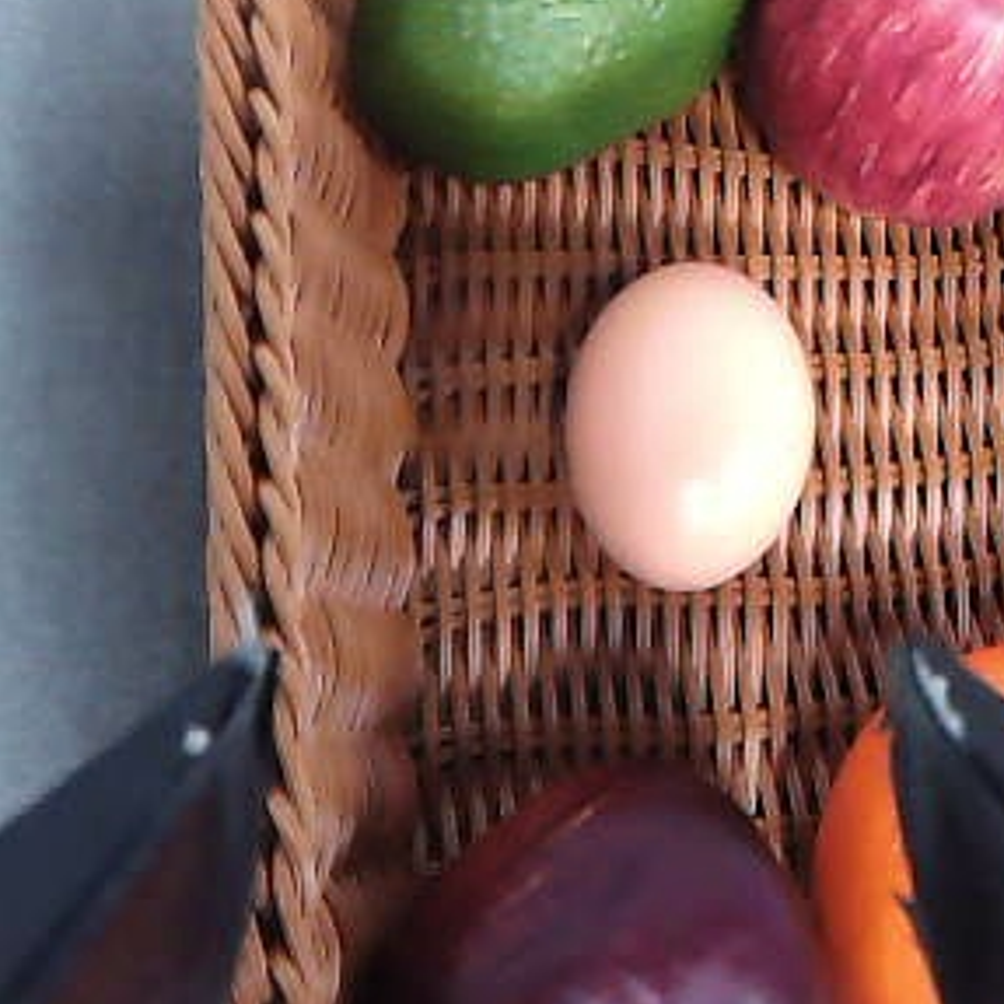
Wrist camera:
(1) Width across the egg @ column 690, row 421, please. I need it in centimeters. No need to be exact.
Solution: 4 cm
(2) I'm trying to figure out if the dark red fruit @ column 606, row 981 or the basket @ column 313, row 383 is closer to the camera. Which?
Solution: the dark red fruit
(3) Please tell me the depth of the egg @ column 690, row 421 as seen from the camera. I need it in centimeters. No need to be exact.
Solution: 27 cm
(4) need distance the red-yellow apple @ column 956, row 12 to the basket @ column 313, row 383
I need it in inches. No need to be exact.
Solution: 5 in
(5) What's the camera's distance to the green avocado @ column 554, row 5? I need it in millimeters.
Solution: 270 mm
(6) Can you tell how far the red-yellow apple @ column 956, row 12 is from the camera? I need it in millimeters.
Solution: 270 mm
